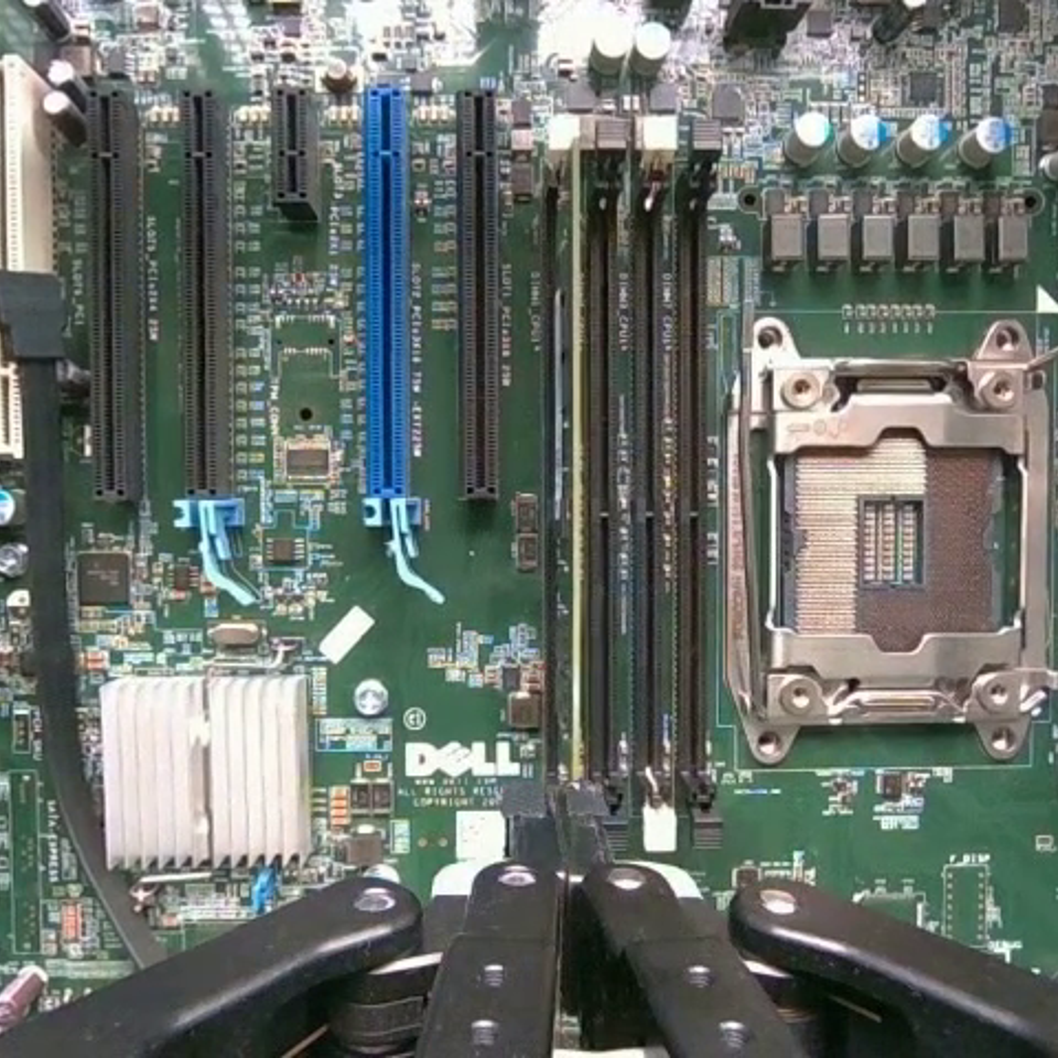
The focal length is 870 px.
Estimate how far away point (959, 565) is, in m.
0.204
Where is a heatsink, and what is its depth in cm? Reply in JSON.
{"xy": [206, 776], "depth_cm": 19.7}
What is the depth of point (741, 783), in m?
0.207
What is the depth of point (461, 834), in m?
0.206
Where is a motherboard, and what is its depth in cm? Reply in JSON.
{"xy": [397, 474], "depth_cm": 19.6}
